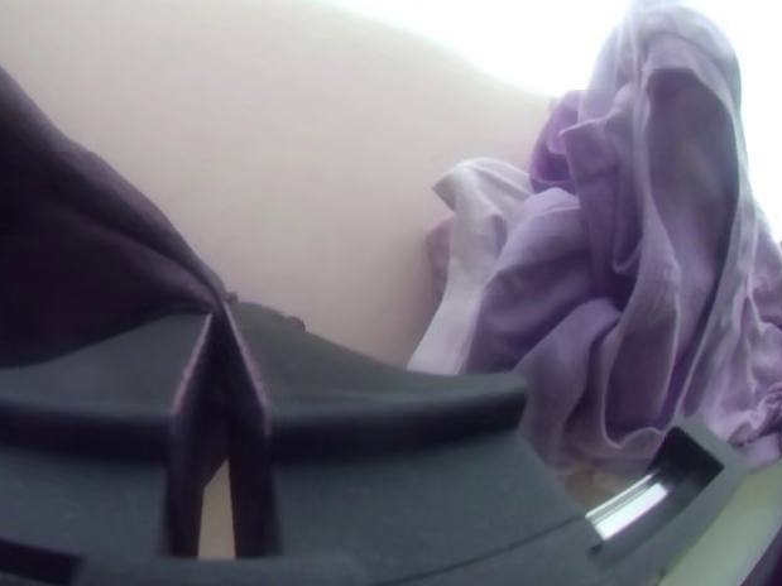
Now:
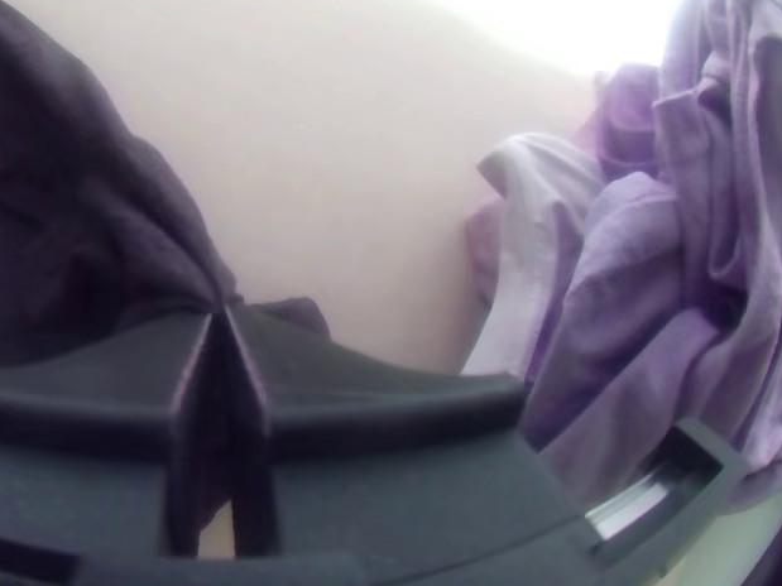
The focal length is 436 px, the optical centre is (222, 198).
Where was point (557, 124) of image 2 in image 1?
[514, 144]
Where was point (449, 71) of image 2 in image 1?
[418, 103]
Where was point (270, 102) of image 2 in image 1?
[260, 134]
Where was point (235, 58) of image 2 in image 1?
[231, 95]
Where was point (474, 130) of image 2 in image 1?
[438, 155]
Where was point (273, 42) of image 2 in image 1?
[264, 80]
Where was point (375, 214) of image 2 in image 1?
[347, 228]
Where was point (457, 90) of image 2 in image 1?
[425, 120]
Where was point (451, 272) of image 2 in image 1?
[412, 276]
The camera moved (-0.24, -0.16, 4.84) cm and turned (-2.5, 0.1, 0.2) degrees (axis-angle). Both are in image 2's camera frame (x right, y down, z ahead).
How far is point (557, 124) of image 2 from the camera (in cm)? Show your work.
Same point in image 1: (514, 144)
Lens distortion: too large to triangulate
Depth by eye ~ 23.9 cm
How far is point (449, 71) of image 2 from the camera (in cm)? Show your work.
Same point in image 1: (418, 103)
Lens distortion: too large to triangulate
Depth by eye ~ 26.2 cm
